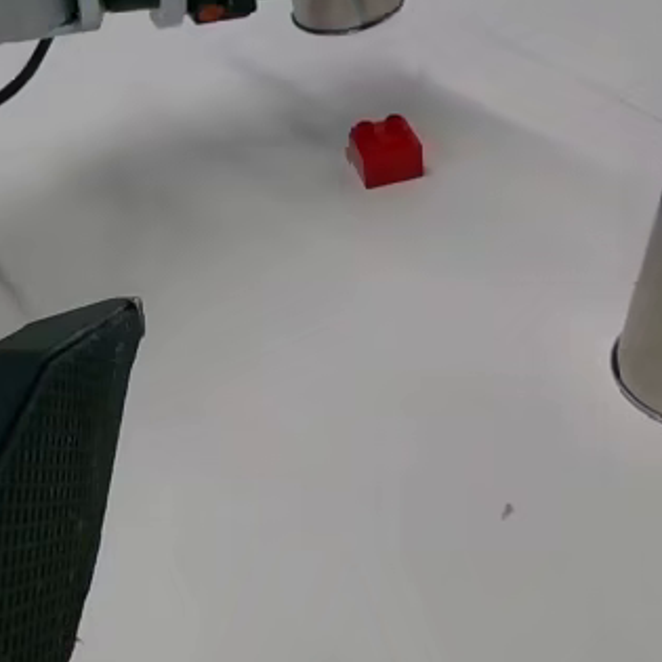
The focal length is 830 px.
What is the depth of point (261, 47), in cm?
53.5
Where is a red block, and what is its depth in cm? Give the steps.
Pixel: (387, 150)
Endpoints: (347, 158), (422, 143)
Span in the image = √((422 − 347)² + (158 − 143)²) = 76 px
Physical span ≈ 3.8 cm
Distance = focal length × physical span ÷ span in the image = 830 × 3.8 ÷ 76 = 41.5 cm
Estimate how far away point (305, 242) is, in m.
0.38
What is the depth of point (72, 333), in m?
0.08
